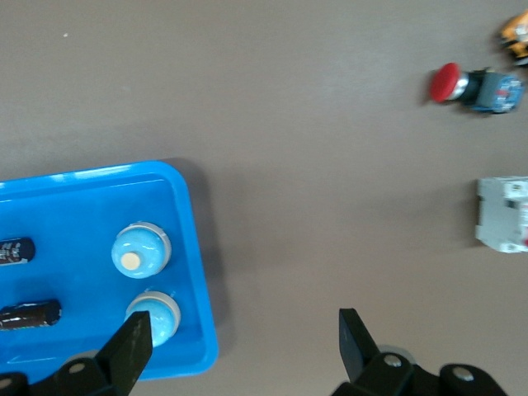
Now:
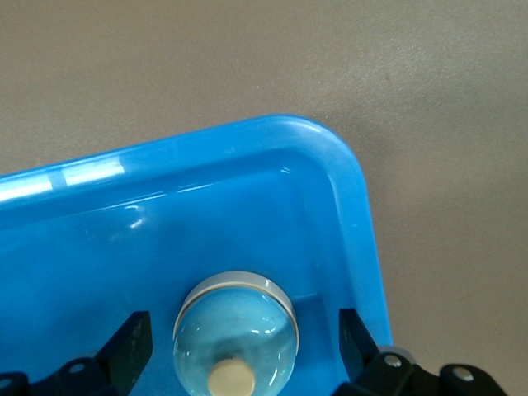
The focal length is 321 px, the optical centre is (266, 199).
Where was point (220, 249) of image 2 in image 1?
[138, 211]
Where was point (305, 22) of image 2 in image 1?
[177, 117]
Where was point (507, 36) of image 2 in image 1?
[265, 130]
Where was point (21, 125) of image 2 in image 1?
[55, 150]
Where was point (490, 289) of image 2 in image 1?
[261, 242]
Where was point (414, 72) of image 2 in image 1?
[225, 142]
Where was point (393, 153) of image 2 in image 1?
[215, 176]
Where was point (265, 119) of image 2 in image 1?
[148, 162]
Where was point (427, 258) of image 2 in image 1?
[231, 225]
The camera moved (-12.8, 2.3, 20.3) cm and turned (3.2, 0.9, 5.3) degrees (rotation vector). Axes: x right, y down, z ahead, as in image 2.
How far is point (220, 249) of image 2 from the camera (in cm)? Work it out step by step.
Same point in image 1: (138, 211)
Lens distortion: small
With the camera's turn undone = (138, 211) rotated by (-3.2, -0.9, -5.3) degrees = (134, 241)
Parallax in x = 134 − 220 = -86 px
Pixels from centre = 134 − 266 = -132 px
Depth = (focal length × move right − pixels from centre × move ahead) ÷ parallax = (321 × (-12.8) − (-132) × 20.3) ÷ (-86) = (-4108.8 − (-2679.6)) ÷ (-86) = -1429.2 ÷ (-86) = 16.6 cm
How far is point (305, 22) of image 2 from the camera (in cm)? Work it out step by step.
Same point in image 1: (177, 117)
Lens distortion: small
With the camera's turn undone = (177, 117) rotated by (-3.2, -0.9, -5.3) degrees = (166, 144)
Parallax in x = 166 − 305 = -139 px
Pixels from centre = 166 − 266 = -100 px
Depth = (focal length × move right − pixels from centre × move ahead) ÷ parallax = (321 × (-12.8) − (-100) × 20.3) ÷ (-139) = (-4108.8 − (-2030)) ÷ (-139) = -2078.8 ÷ (-139) = 15.0 cm
